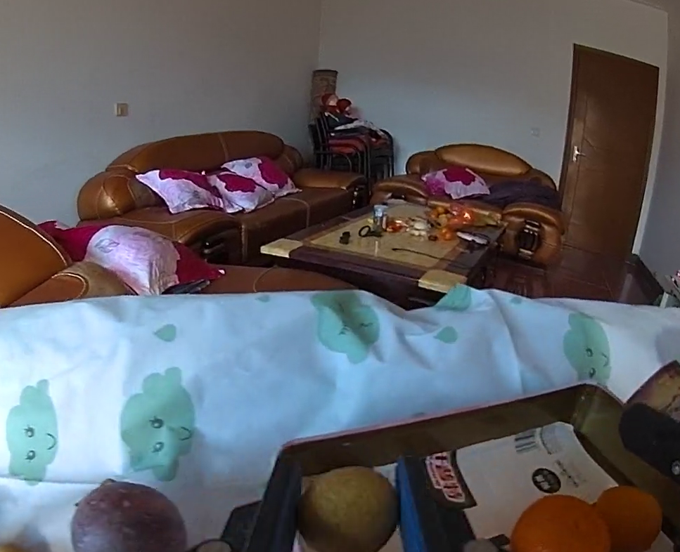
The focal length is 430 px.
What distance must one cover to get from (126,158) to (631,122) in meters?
4.270

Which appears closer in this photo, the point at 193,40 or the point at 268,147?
the point at 193,40

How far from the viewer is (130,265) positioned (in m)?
1.144

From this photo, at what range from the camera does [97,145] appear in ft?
7.496

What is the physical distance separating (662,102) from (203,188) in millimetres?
4143

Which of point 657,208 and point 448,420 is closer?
point 448,420

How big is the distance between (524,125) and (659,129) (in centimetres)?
141.6

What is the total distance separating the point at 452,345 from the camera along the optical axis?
24.7 cm

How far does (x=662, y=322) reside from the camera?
0.956 feet

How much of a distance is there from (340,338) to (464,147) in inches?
153.47

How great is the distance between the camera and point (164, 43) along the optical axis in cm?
256.1

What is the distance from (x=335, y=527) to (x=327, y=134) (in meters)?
4.166

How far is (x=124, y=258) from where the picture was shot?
45.14 inches

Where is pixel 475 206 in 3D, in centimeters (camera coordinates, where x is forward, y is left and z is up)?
(307.5, -99.4, 54.1)

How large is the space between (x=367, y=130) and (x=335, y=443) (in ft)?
13.220

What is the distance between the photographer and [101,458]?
19.8 centimetres

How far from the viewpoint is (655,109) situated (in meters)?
3.158

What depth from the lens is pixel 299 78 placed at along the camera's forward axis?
4.085m

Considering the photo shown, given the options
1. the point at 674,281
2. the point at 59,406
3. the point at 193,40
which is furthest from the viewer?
the point at 193,40

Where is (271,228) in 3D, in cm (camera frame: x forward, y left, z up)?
(244.6, 39.1, 27.8)

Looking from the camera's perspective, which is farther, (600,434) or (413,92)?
(413,92)

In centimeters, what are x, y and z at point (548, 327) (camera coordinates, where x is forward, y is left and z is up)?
(27.1, -14.4, -3.1)

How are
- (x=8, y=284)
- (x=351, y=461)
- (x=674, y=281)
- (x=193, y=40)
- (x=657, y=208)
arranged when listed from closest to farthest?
1. (x=351, y=461)
2. (x=8, y=284)
3. (x=674, y=281)
4. (x=193, y=40)
5. (x=657, y=208)
